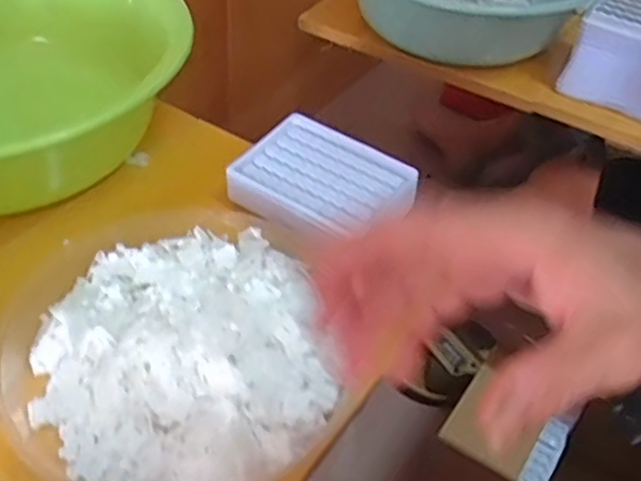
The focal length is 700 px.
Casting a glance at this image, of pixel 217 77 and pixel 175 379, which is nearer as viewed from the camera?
pixel 175 379

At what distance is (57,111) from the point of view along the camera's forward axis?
2.264 feet

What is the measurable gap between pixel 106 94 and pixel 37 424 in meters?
0.366

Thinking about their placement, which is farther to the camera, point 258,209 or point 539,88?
point 539,88

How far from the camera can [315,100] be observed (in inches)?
54.66

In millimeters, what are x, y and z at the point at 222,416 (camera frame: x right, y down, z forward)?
(-59, 106, 419)

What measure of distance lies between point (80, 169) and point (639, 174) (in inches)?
23.57

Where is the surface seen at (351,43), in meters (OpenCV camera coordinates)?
(0.035, -0.226, 0.807)

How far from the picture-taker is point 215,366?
0.431 meters

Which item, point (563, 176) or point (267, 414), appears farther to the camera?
point (563, 176)

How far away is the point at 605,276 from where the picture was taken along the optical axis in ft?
0.738

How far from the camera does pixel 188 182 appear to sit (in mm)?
626

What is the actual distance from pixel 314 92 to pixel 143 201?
834 millimetres

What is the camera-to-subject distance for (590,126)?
28.77 inches

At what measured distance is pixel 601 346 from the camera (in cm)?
21.6

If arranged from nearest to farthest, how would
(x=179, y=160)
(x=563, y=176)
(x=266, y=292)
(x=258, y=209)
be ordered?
1. (x=266, y=292)
2. (x=258, y=209)
3. (x=179, y=160)
4. (x=563, y=176)

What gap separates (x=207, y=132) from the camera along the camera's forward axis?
26.26 inches

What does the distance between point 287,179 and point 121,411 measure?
23.3 centimetres

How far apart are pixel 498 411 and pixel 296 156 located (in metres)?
0.419

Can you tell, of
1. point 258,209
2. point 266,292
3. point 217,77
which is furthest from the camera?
point 217,77

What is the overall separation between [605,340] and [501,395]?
4.3 cm

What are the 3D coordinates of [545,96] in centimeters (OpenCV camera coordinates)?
(23.9, -15.3, 74.8)

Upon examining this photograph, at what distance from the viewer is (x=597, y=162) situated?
0.813m
